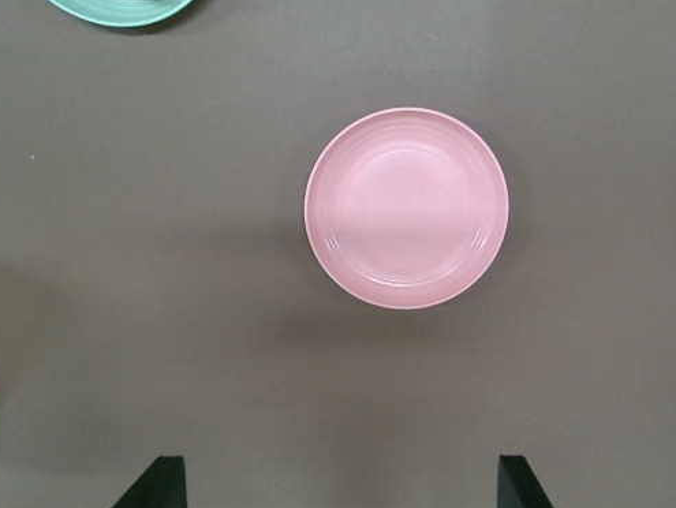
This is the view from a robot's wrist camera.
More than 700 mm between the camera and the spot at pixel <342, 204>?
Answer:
no
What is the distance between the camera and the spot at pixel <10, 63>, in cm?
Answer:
51.7 cm, roughly.
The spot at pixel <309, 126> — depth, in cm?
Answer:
The spot at pixel <309, 126> sits about 52.0 cm away.
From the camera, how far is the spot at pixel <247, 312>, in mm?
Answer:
573 mm from the camera.
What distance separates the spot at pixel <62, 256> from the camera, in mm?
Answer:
Somewhere near 566 mm.
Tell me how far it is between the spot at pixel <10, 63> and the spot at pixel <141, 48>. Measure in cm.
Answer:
They're about 12.4 cm apart.
